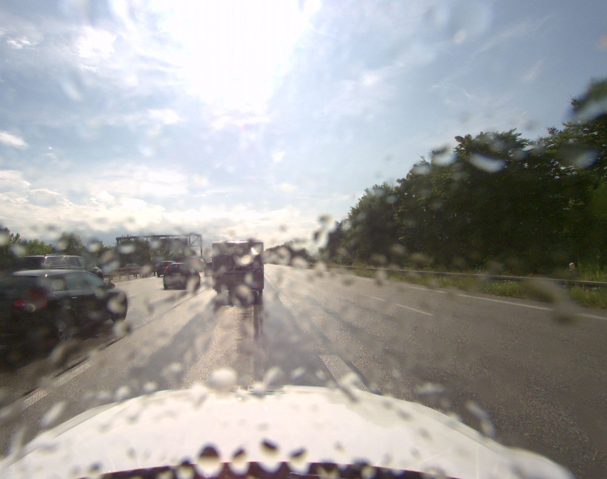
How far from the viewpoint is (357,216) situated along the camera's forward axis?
133 ft

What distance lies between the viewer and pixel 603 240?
15.4 meters

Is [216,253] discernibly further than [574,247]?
No

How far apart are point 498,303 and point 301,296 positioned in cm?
675

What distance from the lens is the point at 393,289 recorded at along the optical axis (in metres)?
17.9

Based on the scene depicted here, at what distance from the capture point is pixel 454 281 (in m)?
18.8

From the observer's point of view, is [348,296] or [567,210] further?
[567,210]

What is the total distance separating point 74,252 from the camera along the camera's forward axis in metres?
64.2

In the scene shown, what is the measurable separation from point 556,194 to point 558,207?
2.00m

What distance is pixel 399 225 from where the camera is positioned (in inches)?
1342

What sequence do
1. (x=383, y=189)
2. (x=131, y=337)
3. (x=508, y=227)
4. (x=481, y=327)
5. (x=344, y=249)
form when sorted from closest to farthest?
(x=131, y=337) → (x=481, y=327) → (x=508, y=227) → (x=383, y=189) → (x=344, y=249)

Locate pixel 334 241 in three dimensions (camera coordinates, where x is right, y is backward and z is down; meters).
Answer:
(5.08, -62.13, 0.43)

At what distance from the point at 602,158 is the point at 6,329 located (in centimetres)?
2464

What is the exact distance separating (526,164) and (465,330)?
18407mm

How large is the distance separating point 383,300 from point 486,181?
11.3m

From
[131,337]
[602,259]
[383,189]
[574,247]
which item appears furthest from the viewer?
[383,189]

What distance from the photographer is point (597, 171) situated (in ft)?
59.3

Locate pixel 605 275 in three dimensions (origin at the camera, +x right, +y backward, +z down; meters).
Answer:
(10.11, -13.27, 1.28)

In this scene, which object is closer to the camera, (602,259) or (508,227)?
(602,259)

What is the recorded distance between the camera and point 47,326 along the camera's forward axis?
4886 mm

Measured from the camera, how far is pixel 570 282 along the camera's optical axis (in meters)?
12.9

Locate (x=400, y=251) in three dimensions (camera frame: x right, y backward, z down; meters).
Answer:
(8.83, -33.95, 1.25)

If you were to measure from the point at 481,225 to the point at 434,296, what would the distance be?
426 inches
